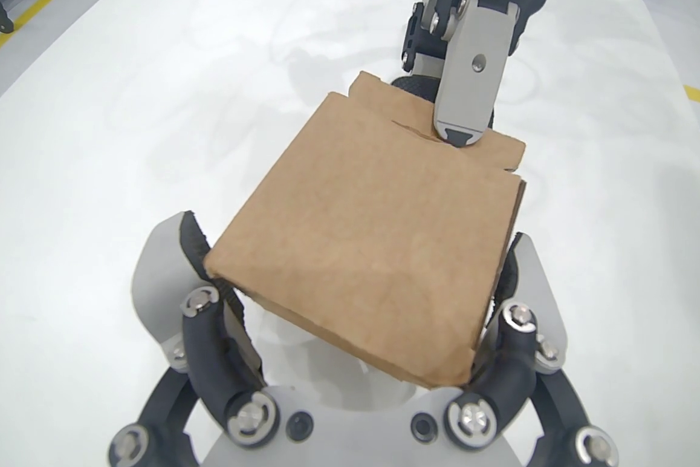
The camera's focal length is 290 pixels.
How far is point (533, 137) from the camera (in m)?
0.225
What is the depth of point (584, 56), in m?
0.280
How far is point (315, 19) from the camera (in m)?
0.257
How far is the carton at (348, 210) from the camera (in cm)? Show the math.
Actual span: about 8.0 cm
Edge pixels: (266, 174), (497, 276)
Span in the image = sqrt((497 - 266)^2 + (276 - 174)^2) = 253 px
Depth = focal length * actual span / span in the image = 290 * 8.0 / 253 = 9.2 cm
